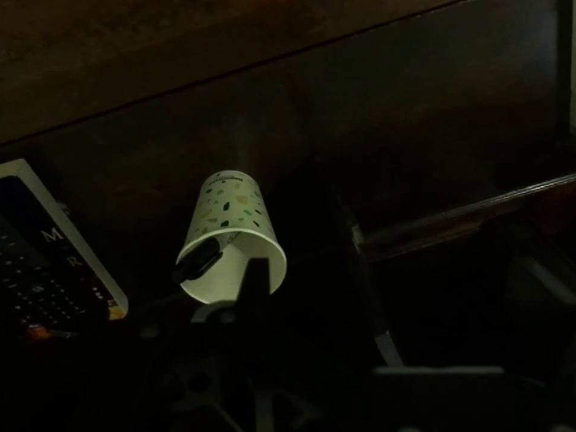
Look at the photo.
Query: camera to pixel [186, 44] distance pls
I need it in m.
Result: It's about 0.356 metres away.
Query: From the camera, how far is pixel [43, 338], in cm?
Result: I'd estimate 48.1 centimetres.
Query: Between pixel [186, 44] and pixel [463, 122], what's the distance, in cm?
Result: Around 26.5 centimetres, point to point.
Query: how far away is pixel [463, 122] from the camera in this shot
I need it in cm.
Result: It's about 42.5 centimetres away.
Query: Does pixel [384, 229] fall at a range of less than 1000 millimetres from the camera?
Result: Yes.
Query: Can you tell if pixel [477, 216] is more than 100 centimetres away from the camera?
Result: No.
